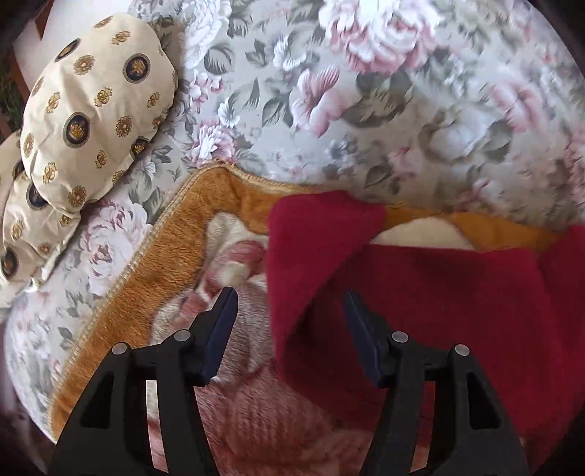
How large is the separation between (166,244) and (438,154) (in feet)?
0.860

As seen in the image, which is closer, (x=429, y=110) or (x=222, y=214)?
(x=429, y=110)

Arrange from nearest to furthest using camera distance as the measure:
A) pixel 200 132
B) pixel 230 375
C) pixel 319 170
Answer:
1. pixel 230 375
2. pixel 319 170
3. pixel 200 132

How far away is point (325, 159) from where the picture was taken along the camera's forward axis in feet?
0.632

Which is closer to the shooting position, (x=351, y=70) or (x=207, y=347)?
(x=207, y=347)

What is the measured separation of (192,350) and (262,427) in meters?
0.077

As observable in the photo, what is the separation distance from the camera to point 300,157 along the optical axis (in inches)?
8.00

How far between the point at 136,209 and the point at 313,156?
0.202 meters

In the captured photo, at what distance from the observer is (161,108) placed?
22.2cm

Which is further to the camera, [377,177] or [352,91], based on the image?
[377,177]

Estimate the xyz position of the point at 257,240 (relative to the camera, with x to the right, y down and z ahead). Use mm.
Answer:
(-32, 0, 222)

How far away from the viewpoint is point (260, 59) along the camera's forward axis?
0.547 feet

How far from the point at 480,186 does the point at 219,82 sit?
27.2 cm

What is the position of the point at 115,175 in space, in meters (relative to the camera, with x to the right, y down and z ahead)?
(-0.213, -0.079, 0.207)

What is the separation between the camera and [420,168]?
0.507 feet

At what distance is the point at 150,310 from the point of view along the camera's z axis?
0.172 metres

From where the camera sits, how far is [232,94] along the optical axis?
19.6 centimetres

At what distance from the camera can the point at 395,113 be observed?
0.141 m

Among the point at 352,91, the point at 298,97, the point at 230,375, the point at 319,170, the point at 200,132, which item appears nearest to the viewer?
the point at 230,375

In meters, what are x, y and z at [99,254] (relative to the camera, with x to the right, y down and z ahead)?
(-0.209, 0.016, 0.182)

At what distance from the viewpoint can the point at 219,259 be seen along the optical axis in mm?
211

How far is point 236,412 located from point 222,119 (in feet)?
0.868

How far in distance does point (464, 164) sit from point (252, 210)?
210mm
